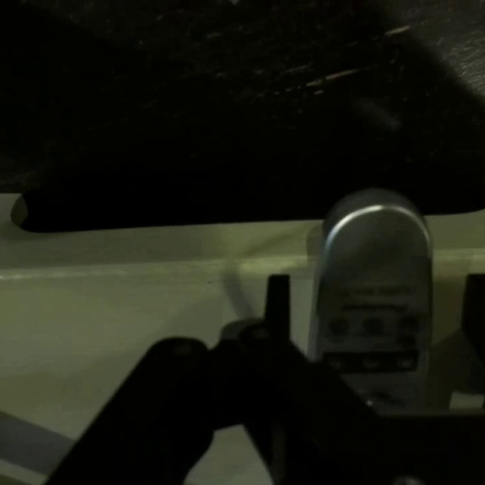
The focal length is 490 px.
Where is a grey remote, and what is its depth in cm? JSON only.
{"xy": [372, 305], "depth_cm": 17.5}
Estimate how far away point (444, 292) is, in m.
0.19
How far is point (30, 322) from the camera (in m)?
0.20
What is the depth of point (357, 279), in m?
0.17
